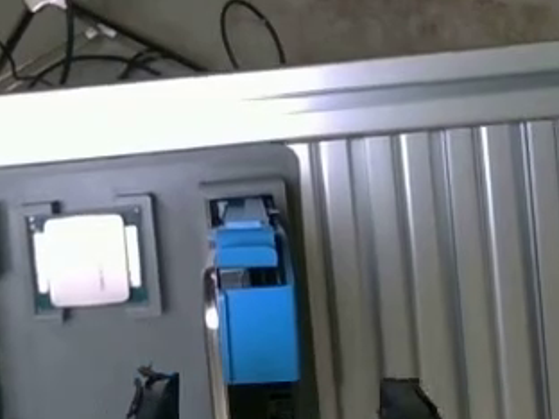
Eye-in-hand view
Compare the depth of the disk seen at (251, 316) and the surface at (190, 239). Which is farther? the surface at (190, 239)
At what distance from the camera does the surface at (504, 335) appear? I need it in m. 0.366m
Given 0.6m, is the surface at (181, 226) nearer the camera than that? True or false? true
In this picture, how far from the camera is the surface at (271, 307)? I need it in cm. 19.3cm
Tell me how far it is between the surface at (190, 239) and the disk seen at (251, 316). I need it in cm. 15.5cm
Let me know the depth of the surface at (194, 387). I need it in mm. 353mm
